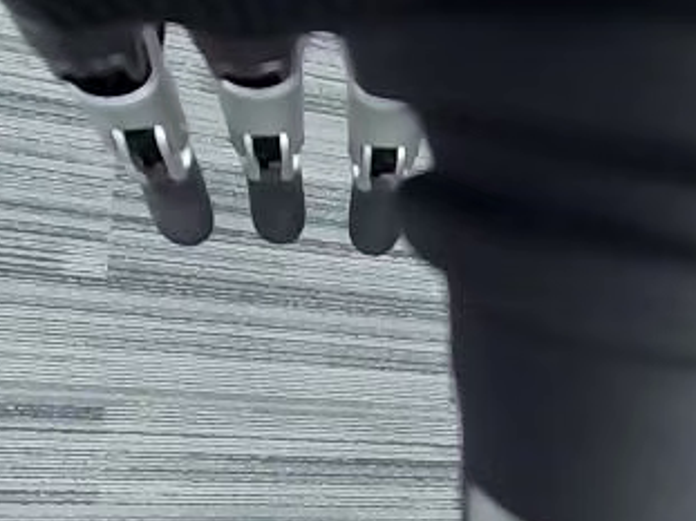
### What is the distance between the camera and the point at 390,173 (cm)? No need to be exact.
I'd estimate 16 centimeters.

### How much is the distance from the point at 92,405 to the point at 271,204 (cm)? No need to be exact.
Around 41 centimeters.

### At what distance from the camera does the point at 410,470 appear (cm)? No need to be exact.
Roughly 62 centimeters from the viewpoint.

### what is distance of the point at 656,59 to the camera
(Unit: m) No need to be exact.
Roughly 0.04 meters.

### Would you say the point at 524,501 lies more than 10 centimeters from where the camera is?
no

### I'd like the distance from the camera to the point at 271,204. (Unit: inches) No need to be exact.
I'd estimate 9 inches.

